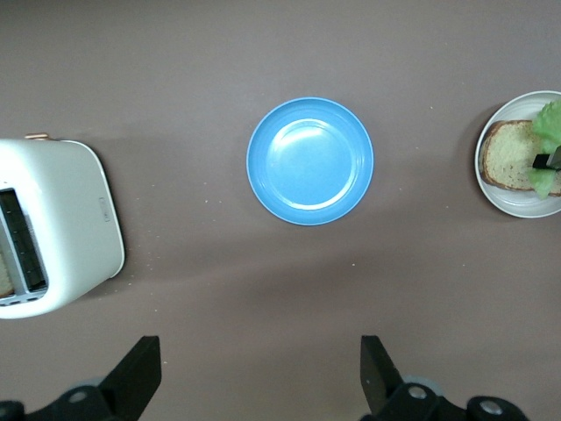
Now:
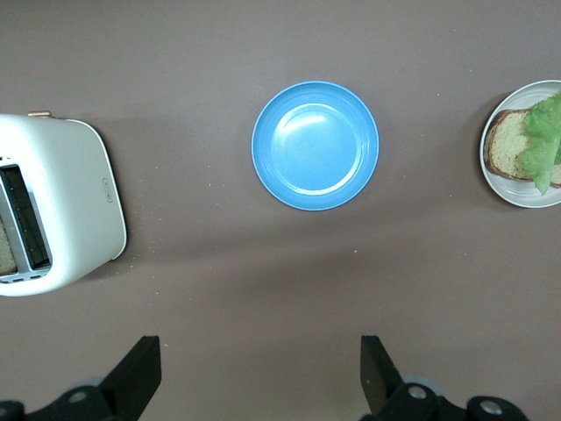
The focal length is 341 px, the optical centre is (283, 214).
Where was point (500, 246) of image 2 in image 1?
[498, 257]
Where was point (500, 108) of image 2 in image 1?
[494, 119]
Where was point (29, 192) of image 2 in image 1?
[25, 215]
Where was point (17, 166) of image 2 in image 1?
[13, 189]
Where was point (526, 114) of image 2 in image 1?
[520, 124]
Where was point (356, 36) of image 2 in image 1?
[348, 52]
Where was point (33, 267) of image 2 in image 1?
[30, 289]
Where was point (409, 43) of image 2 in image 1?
[401, 57]
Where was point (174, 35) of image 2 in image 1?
[169, 55]
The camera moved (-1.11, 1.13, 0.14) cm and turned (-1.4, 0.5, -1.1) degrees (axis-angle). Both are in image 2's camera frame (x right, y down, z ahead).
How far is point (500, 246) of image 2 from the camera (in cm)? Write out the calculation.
Same point in image 1: (498, 257)
Lens distortion: small
With the camera's turn undone = (498, 257) rotated by (1.4, -0.5, 1.1) degrees = (492, 252)
Shift in x = 492 − 500 = -8 px, too small to triangulate
Depth ≈ 58.8 cm
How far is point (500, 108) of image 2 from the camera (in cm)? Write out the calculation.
Same point in image 1: (494, 119)
Lens distortion: small
With the camera's turn undone = (494, 119) rotated by (1.4, -0.5, 1.1) degrees = (493, 115)
Shift in x = 493 − 500 = -7 px, too small to triangulate
Depth ≈ 53.5 cm
